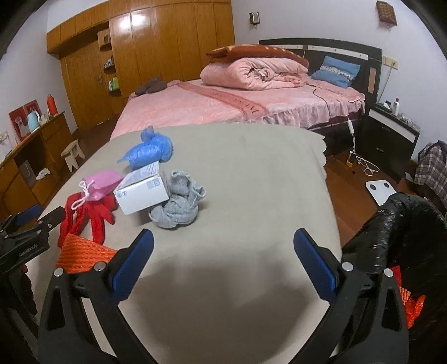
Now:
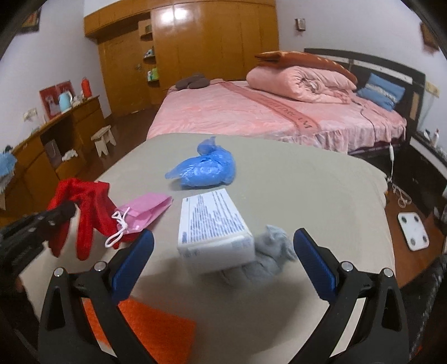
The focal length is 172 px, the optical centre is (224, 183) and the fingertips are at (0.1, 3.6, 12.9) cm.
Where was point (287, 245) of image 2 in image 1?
[191, 184]
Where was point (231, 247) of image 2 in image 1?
[147, 186]
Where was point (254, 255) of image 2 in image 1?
[166, 193]
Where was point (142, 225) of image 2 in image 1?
[100, 196]
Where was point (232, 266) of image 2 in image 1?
[151, 203]
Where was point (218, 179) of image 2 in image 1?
[156, 157]
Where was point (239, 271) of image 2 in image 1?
[159, 210]
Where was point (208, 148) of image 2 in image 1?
[149, 135]
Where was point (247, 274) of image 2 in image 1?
[166, 212]
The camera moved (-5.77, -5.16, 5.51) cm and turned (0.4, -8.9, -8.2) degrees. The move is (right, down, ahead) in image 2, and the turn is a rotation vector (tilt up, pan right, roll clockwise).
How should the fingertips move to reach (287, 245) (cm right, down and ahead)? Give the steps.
Same point in image 1: (191, 184)
Lens distortion: too large to triangulate
Depth by eye ≈ 13.2 cm
Right of the camera ≈ 5.4 cm
Down from the camera ≈ 5.3 cm
From the fingertips = (right, down, depth) − fingertips = (5.4, 5.3, 13.2) − (0.1, 3.6, 12.9) = (5.3, 1.7, 0.3) cm
Would closing now pinch that exact spot? no
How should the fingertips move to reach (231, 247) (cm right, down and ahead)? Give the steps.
Same point in image 1: (147, 186)
Lens distortion: small
Without the rotation = (147, 186) rotated by (-0.4, 8.9, 8.2) degrees = (177, 178)
Disparity in y = 178 − 247 = -69 px
Pixels from centre = 178 − 183 = -5 px
Depth = (focal length × move down − pixels from centre × move ahead) ÷ disparity = (172 × (-5.16) − (-5) × 5.51) ÷ (-69) = (-887.52 − (-27.55)) ÷ (-69) = -859.97 ÷ (-69) = 12.5 cm
Right of the camera ≈ 0.6 cm
Down from the camera ≈ 4.9 cm
From the fingertips = (right, down, depth) − fingertips = (0.6, 4.9, 12.5) − (0.1, 3.6, 12.9) = (0.5, 1.3, -0.4) cm
Would closing now pinch that exact spot? maybe
